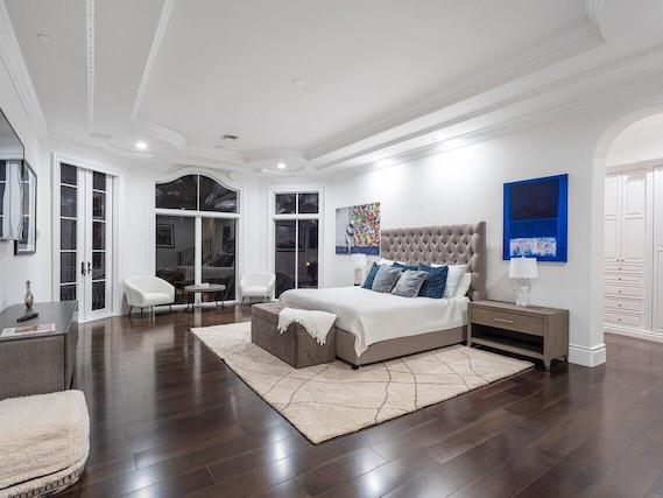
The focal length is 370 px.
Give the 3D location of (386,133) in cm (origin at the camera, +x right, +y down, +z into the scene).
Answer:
(74, -155, 503)

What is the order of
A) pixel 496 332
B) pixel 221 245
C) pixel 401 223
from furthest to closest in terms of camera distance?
1. pixel 221 245
2. pixel 401 223
3. pixel 496 332

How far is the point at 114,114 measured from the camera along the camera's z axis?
4.32 metres

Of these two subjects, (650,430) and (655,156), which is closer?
(650,430)

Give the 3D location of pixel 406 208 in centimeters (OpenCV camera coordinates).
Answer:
(118, -64, 588)

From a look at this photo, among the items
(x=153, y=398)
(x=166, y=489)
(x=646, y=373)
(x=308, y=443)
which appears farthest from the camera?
(x=646, y=373)

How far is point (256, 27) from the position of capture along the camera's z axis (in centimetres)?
293

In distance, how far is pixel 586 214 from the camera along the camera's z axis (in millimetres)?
3757

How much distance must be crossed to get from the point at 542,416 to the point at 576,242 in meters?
2.02

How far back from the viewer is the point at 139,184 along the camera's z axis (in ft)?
22.2

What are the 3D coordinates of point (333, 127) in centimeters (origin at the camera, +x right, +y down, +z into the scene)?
(3, -174, 537)

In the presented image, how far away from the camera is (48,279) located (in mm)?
5259

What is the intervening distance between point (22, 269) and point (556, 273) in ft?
18.8

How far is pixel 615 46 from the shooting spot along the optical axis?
2.81 m

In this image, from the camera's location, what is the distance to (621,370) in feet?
11.9

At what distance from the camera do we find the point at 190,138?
19.6 feet

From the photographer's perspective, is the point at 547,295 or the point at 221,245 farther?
the point at 221,245

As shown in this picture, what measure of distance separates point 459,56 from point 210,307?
240 inches

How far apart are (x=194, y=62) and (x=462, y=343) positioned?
165 inches

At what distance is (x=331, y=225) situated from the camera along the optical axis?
7.69m

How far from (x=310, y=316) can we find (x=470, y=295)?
2.14 metres

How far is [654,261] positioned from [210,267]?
724 centimetres

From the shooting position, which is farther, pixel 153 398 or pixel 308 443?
pixel 153 398
